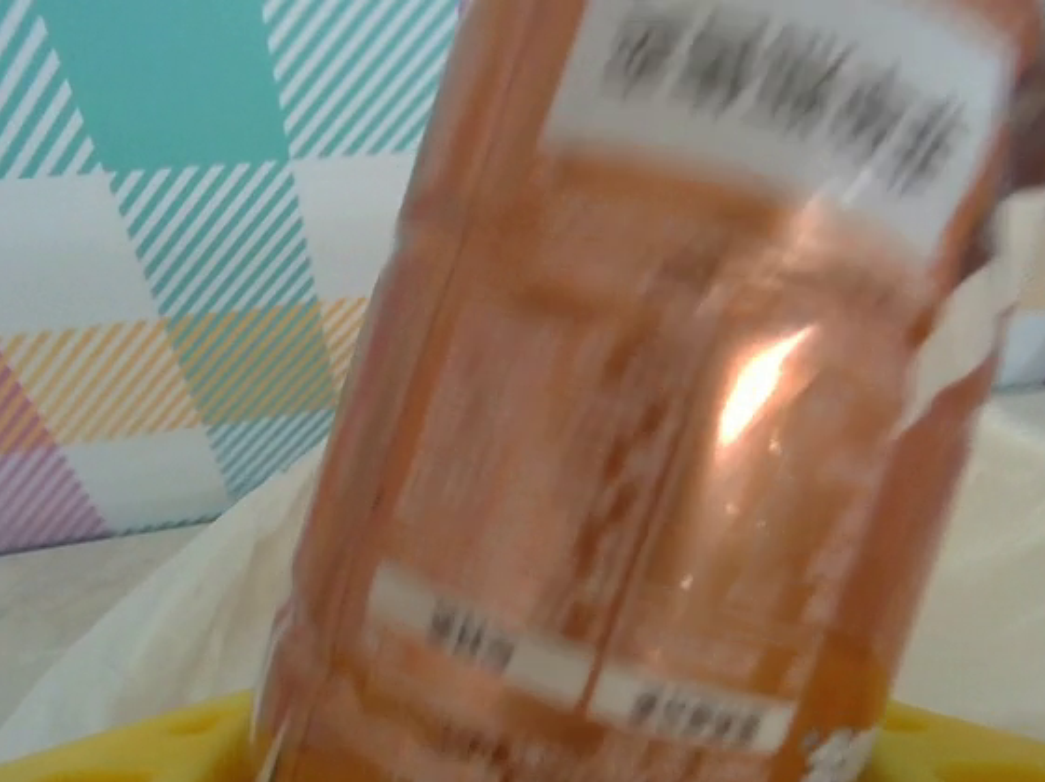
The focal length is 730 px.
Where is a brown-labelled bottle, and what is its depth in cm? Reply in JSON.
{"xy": [656, 485], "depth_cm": 5.7}
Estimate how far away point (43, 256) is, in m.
0.37
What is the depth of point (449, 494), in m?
0.06
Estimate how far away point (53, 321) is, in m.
0.40
